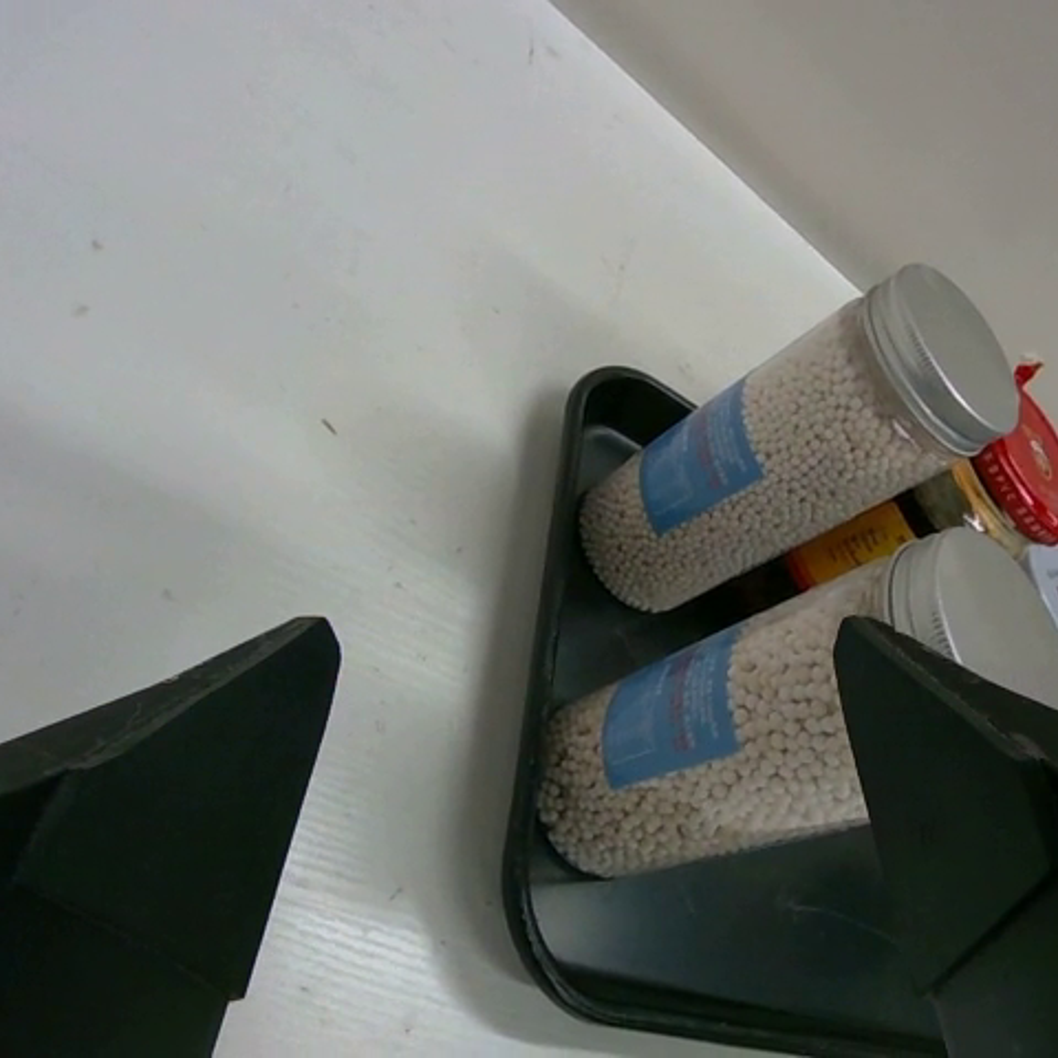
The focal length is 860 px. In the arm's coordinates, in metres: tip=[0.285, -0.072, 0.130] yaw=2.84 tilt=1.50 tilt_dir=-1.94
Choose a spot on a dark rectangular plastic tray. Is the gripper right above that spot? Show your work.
Dark rectangular plastic tray: pixel (761, 948)
Where the gripper would land: (298, 798)
Offset right in the picture ≈ 0.175 m
Offset up in the picture ≈ -0.020 m
Picture right, in the arm's axes = (cos(yaw), sin(yaw)) = (cos(2.84), sin(2.84)) = (-0.955, 0.297)
Picture up, in the arm's axes = (-sin(yaw), cos(yaw)) = (-0.297, -0.955)
Move = offset right × picture right + offset up × picture up = 0.175 × (-0.955, 0.297) + (-0.020) × (-0.297, -0.955) = (-0.161, 0.071) m
Target = tip + move = (0.285, -0.072) + (-0.161, 0.071) = (0.124, -0.001) m
Distance to move = √((-0.161)² + 0.071²) = 0.176 m
Lined up (within 0.02 m)? 0.176 ≥ 0.02, so no
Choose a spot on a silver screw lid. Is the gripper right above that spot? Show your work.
Silver screw lid: pixel (942, 358)
Where the gripper would land: (298, 798)
Offset right in the picture ≈ 0.093 m
Offset up in the picture ≈ 0.101 m
Picture right, in the arm's axes = (cos(yaw), sin(yaw)) = (cos(2.84), sin(2.84)) = (-0.955, 0.297)
Picture up, in the arm's axes = (-sin(yaw), cos(yaw)) = (-0.297, -0.955)
Move = offset right × picture right + offset up × picture up = 0.093 × (-0.955, 0.297) + 0.101 × (-0.297, -0.955) = (-0.119, -0.069) m
Target = tip + move = (0.285, -0.072) + (-0.119, -0.069) = (0.166, -0.141) m
Distance to move = √((-0.119)² + (-0.069)²) = 0.138 m
Lined up (within 0.02 m)? 0.138 ≥ 0.02, so no
